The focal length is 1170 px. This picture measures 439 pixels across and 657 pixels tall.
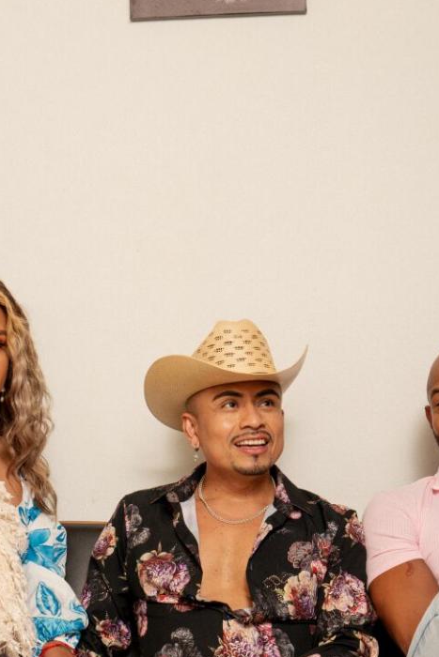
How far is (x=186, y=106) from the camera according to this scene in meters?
2.80

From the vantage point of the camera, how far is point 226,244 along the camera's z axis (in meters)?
2.78

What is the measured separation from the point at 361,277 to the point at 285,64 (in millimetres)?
525

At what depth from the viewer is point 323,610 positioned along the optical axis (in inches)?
84.5

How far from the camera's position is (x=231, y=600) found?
2.19 meters

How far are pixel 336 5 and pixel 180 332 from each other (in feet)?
2.75

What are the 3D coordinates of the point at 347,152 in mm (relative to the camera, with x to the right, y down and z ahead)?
(298, -407, 2789)

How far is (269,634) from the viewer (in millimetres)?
2133

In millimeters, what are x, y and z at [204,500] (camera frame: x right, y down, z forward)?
(-30, 344, 2314)

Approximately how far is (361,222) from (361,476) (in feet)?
1.95

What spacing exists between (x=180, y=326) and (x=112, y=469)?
0.38 m

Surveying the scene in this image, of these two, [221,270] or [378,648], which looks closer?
[378,648]

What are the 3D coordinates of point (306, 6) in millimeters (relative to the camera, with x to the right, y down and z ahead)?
(202, -739, 2799)

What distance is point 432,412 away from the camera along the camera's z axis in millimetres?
2494

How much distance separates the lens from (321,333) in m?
2.75

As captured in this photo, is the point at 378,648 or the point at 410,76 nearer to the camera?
the point at 378,648

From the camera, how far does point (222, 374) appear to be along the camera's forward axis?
89.9 inches

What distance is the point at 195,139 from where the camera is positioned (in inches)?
110

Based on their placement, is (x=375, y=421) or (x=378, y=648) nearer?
(x=378, y=648)

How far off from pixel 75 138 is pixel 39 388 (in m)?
0.63

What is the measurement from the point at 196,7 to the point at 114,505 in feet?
3.84
